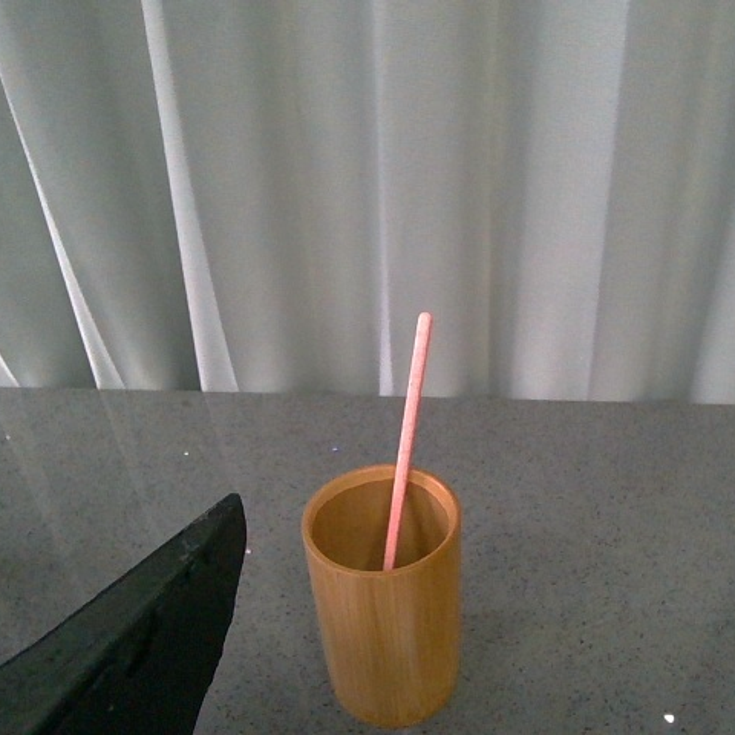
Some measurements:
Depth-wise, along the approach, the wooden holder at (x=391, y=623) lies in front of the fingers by 12.2 cm.
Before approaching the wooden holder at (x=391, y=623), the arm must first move 2.9 cm to the left and 18.6 cm down.
